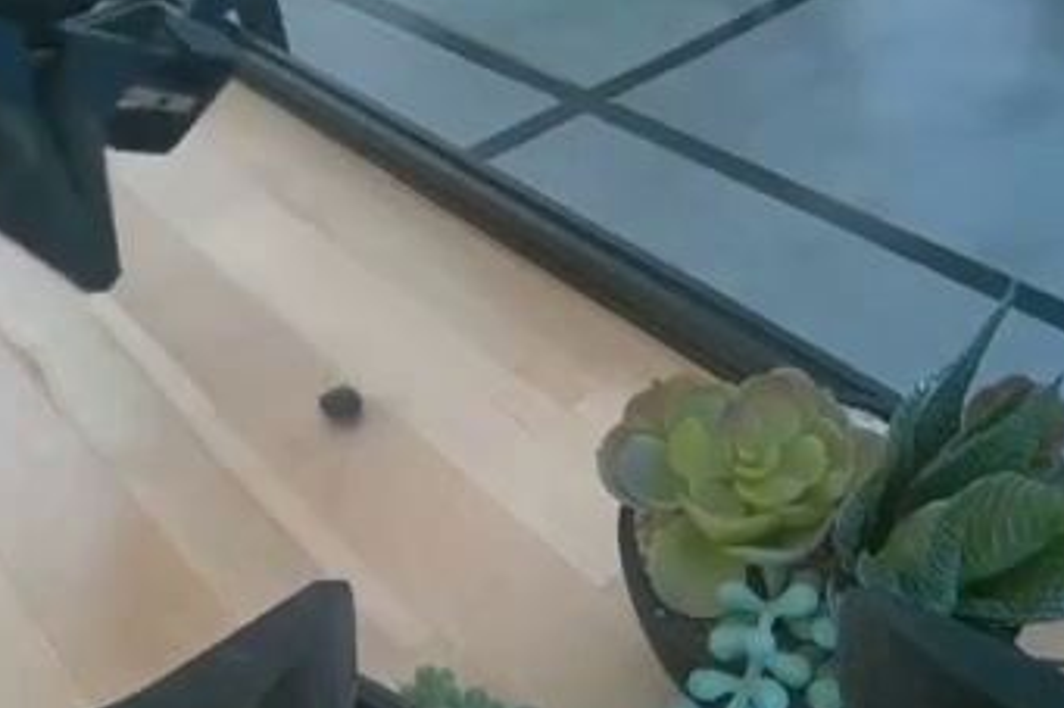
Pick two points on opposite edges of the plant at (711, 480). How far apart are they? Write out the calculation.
Actual size ≈ 5.9 cm
Endpoints: (644, 524), (836, 402)
Size in the image = √((836 − 644)² + (524 − 402)²) = 227 px
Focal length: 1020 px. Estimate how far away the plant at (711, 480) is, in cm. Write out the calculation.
Distance = focal length × actual size / size in the image = 1020 × 5.9 / 227 = 26.5 cm
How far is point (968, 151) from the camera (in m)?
1.994
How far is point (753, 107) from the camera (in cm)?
216.9
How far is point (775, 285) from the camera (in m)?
1.750
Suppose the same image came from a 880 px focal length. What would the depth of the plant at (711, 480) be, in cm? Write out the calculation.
Distance = focal length × actual size / size in the image = 880 × 5.9 / 227 = 22.9 cm
